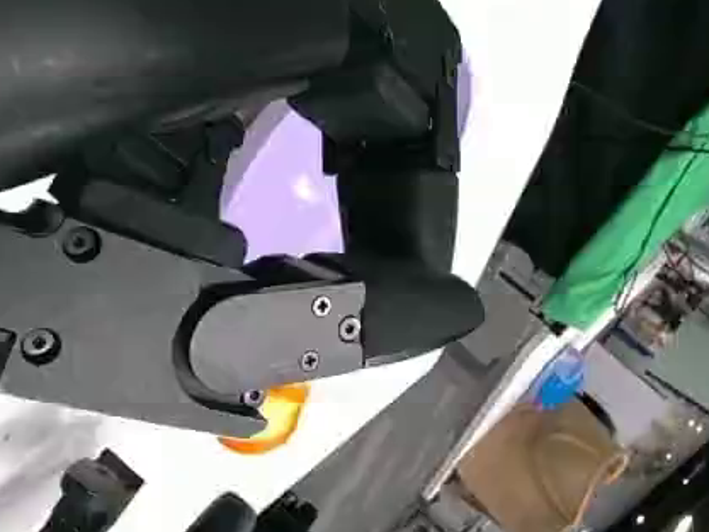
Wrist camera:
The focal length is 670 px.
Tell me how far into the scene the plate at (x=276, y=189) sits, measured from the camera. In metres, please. 0.349 m
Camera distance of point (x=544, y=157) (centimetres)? 88.4 cm
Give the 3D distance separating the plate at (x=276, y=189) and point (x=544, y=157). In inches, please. 24.4 in
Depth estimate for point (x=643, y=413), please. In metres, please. 6.057 m
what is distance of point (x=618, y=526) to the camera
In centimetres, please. 568.8 cm
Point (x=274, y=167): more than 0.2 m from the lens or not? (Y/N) Y
